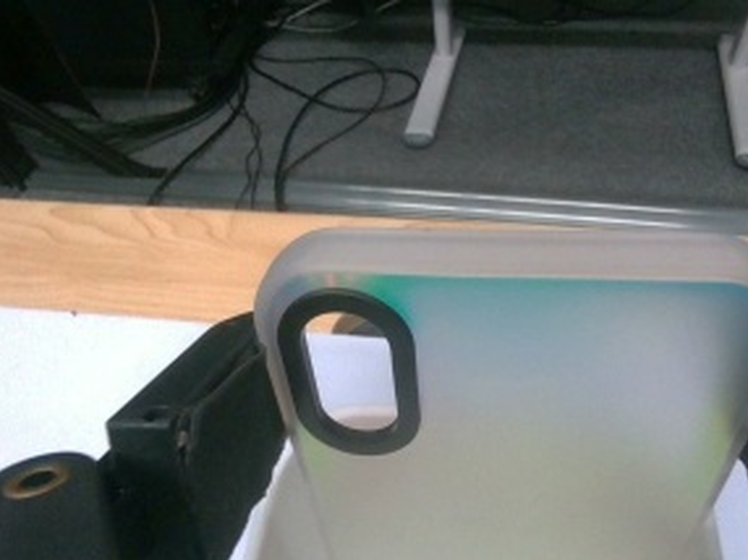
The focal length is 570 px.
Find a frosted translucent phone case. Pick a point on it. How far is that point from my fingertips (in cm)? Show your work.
Where the fingertips would meet: at (491, 346), depth ≈ 11.2 cm
Frosted translucent phone case: at (600, 341), depth ≈ 7.5 cm
Forward = object depth − fingertip depth = 7.5 − 11.2 = -3.7 cm
Right of the fingertips ≈ 1.1 cm
Down from the fingertips ≈ -0.3 cm
Total distance = √(forward² + right² + down²) = √((-3.7)² + 1.1² + (-0.3)²) = 3.9 cm
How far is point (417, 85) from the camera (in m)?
1.498
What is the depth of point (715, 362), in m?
0.076
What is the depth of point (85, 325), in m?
0.282
